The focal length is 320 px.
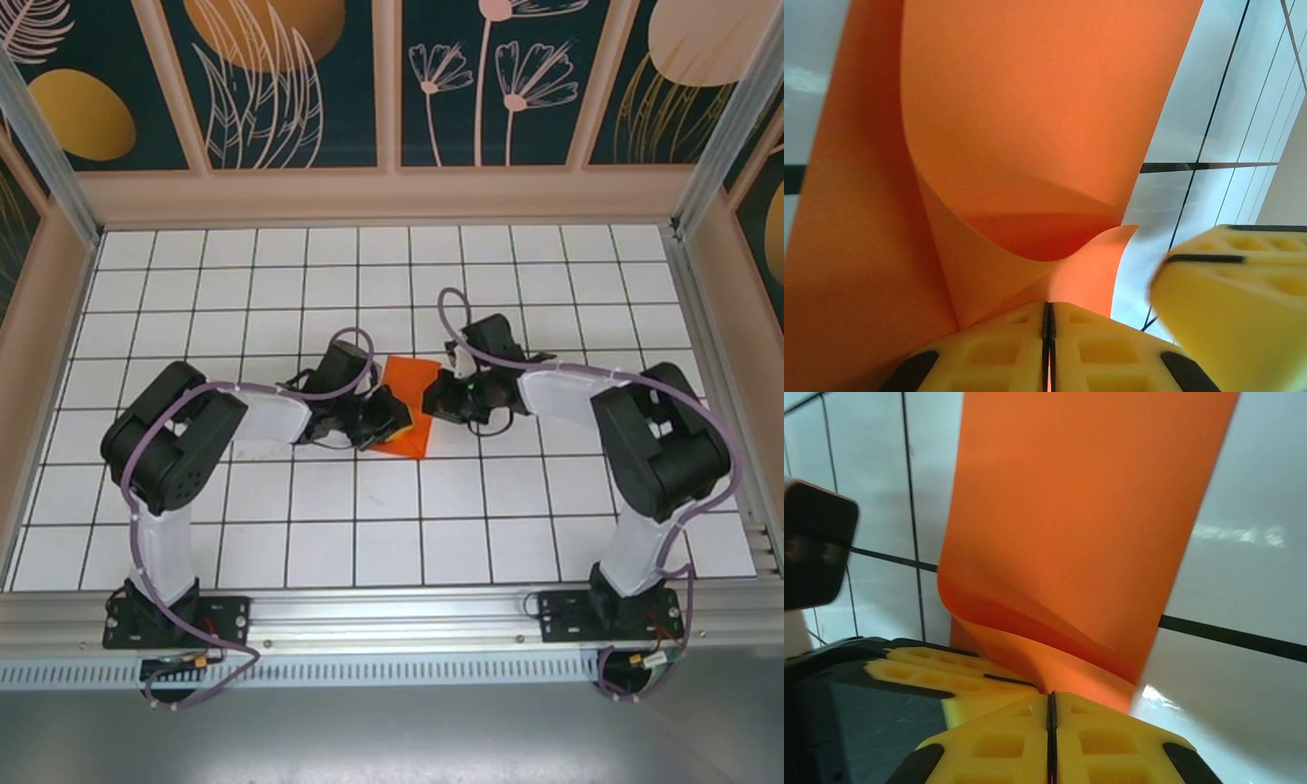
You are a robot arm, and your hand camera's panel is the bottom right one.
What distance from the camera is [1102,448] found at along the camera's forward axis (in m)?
0.094

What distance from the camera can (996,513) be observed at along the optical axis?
0.416ft

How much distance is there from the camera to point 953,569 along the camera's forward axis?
0.494 feet

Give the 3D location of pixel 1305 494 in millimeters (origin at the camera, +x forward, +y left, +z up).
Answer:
(68, -55, 20)

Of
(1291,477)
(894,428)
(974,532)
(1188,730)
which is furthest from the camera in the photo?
(894,428)

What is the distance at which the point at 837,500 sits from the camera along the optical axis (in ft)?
0.390

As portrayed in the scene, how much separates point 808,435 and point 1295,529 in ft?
0.987

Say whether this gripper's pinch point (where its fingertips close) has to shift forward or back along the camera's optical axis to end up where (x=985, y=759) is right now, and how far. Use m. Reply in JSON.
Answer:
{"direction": "back", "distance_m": 0.034}

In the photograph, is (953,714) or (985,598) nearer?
(953,714)

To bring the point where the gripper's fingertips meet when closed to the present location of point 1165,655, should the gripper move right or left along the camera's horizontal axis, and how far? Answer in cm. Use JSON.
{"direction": "right", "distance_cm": 3.3}

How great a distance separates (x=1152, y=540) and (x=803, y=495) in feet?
0.360

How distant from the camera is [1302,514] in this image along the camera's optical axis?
68 millimetres

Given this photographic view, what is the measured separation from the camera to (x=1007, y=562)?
12.8 centimetres

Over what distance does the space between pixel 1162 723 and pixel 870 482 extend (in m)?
0.196

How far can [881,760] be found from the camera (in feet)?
0.320

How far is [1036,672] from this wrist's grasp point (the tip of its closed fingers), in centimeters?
3.5

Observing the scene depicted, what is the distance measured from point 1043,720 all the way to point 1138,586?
0.047m

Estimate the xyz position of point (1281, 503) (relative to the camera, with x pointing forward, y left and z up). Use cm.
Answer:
(7.0, -5.2, 1.9)

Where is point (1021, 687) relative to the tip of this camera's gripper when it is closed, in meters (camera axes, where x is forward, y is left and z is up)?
(0.025, 0.011, -0.001)

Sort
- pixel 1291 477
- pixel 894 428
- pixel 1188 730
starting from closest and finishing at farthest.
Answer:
1. pixel 1291 477
2. pixel 1188 730
3. pixel 894 428

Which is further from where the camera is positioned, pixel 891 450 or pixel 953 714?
pixel 891 450

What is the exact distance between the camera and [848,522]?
128 millimetres

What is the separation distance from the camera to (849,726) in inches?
3.82

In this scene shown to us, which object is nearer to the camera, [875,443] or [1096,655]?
[1096,655]

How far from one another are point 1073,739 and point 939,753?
0.026 metres

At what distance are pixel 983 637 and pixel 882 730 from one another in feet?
0.188

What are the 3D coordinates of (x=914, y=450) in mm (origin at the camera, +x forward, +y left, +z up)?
(154, 63, 68)
